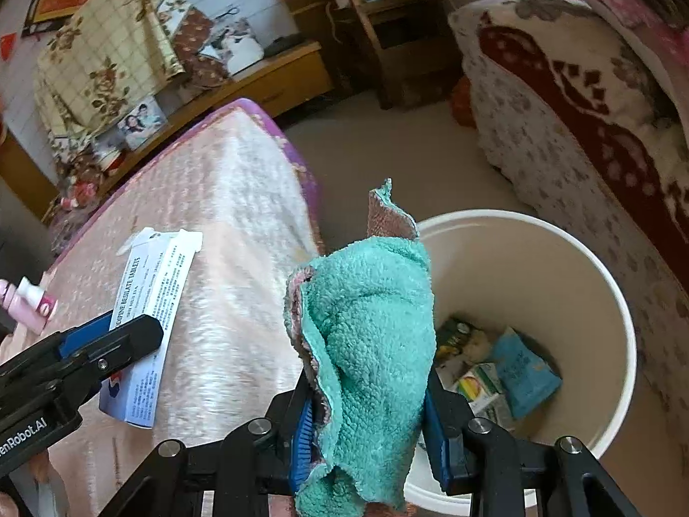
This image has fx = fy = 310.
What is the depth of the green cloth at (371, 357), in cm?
10.1
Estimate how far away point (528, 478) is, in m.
0.06
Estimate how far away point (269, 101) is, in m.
1.18
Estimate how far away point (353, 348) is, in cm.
9.4
